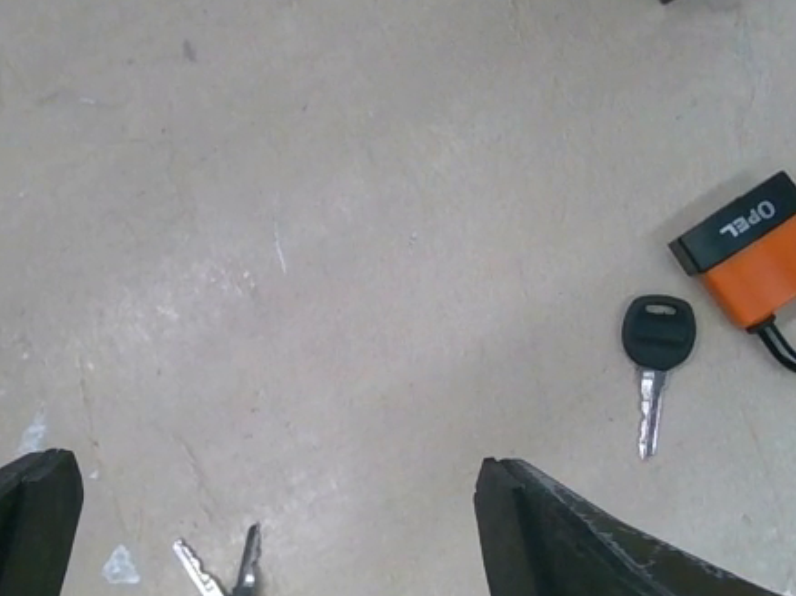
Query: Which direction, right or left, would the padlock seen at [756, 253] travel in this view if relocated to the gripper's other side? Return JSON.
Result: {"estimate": "left"}
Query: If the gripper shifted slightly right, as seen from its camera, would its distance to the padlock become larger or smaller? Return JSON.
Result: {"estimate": "smaller"}
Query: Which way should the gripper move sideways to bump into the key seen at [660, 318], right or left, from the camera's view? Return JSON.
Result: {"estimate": "right"}
